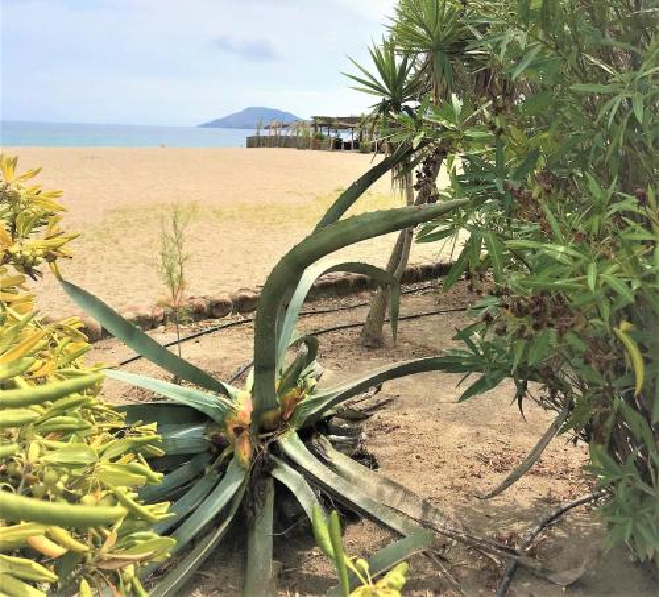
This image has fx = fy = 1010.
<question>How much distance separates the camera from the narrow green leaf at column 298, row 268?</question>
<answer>3.98 metres</answer>
